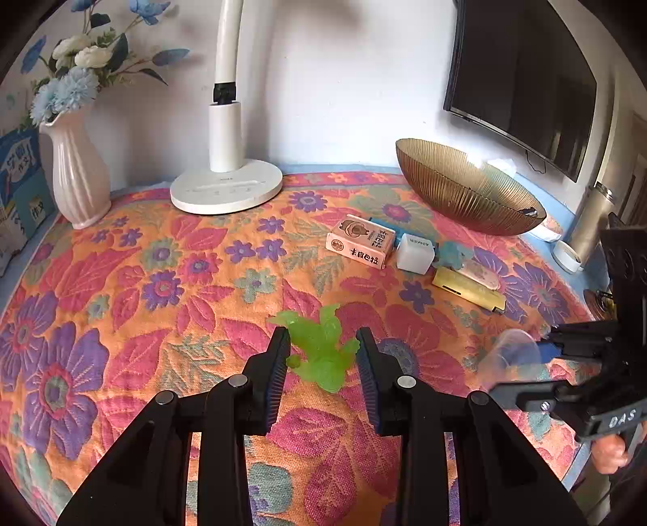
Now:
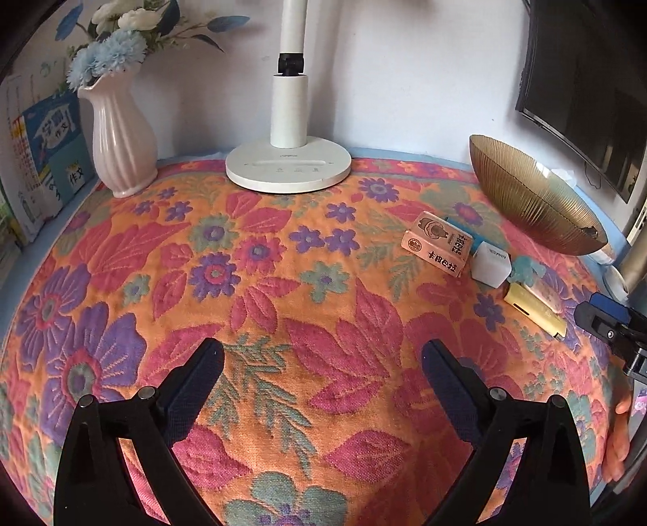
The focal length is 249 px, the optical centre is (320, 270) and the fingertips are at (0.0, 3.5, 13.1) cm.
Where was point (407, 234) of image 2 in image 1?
[329, 236]
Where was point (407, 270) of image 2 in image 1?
[331, 268]
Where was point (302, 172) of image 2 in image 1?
[236, 193]
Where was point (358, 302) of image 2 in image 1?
[284, 299]
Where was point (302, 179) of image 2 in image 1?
[236, 199]
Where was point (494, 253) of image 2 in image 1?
[416, 242]
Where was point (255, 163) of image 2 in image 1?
[196, 189]
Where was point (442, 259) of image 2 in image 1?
[364, 254]
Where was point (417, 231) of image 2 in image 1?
[338, 232]
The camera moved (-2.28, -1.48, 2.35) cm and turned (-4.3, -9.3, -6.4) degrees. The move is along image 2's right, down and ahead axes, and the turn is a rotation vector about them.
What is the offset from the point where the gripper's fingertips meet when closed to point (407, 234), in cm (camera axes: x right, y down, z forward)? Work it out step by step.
In image 1: (329, 236)
Lens distortion: too large to triangulate
Depth: about 19.3 cm
Right of the camera: about 7.0 cm
Down from the camera: about -2.9 cm
Offset = (right, down, depth) - fingertips = (7.0, -2.9, 19.3) - (0.0, 3.5, 13.1) = (7.0, -6.4, 6.2) cm
Would the fingertips close on that exact spot? no
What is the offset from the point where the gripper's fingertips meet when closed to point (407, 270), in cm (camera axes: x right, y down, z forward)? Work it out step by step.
In image 1: (331, 268)
Lens distortion: too large to triangulate
Depth: about 18.5 cm
Right of the camera: about 6.7 cm
Down from the camera: about 0.0 cm
Offset = (right, down, depth) - fingertips = (6.7, 0.0, 18.5) - (0.0, 3.5, 13.1) = (6.7, -3.5, 5.4) cm
Would the fingertips close on that exact spot? no
